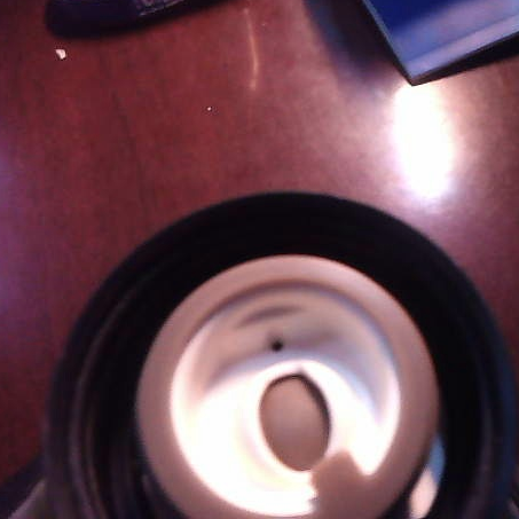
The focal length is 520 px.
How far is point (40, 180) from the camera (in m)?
0.220
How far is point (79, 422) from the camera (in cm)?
7.0
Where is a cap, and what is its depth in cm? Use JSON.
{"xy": [284, 383], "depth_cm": 7.5}
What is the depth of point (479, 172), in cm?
21.1
